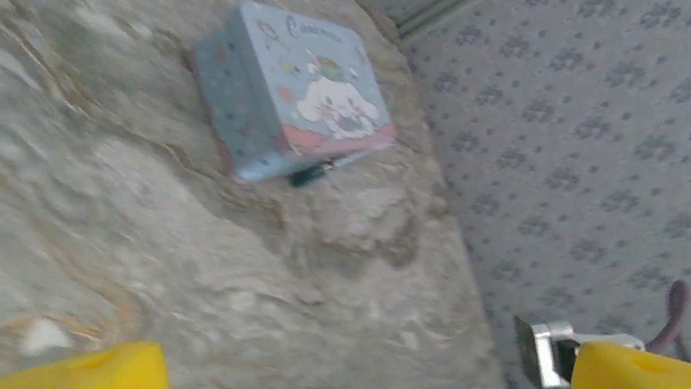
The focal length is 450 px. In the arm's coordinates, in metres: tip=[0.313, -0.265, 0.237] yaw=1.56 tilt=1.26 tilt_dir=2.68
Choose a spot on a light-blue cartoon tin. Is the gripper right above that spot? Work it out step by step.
Light-blue cartoon tin: at (290, 90)
Where the gripper would land: below the picture
Gap right in the picture ≈ 0.082 m
Gap up in the picture ≈ 0.241 m
Picture right, in the arm's axes = (cos(yaw), sin(yaw)) = (cos(1.56), sin(1.56)) = (0.011, 1.000)
Picture up, in the arm's axes = (-sin(yaw), cos(yaw)) = (-1.000, 0.011)
Move = gap right × picture right + gap up × picture up = 0.082 × (0.011, 1.000) + 0.241 × (-1.000, 0.011) = (-0.240, 0.085) m
New position = tip + move = (0.313, -0.265) + (-0.240, 0.085) = (0.073, -0.180) m
Distance to move = √((-0.240)² + 0.085²) = 0.255 m
Lined up (within 0.02 m)? 0.255 ≥ 0.02, so no
